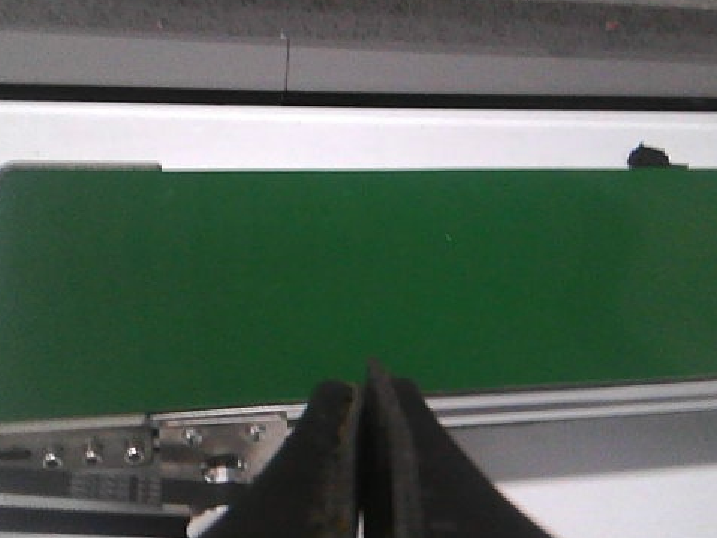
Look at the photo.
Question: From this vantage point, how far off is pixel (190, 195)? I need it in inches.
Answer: 14.8

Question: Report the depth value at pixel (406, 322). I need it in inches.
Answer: 13.0

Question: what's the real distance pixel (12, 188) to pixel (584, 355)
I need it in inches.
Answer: 11.2

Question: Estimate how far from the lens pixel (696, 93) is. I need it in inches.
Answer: 24.7

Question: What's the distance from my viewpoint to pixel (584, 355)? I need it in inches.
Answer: 12.9

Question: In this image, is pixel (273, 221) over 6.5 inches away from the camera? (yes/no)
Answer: yes

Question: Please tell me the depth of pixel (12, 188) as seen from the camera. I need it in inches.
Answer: 14.3

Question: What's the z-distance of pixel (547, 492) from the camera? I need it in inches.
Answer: 14.0

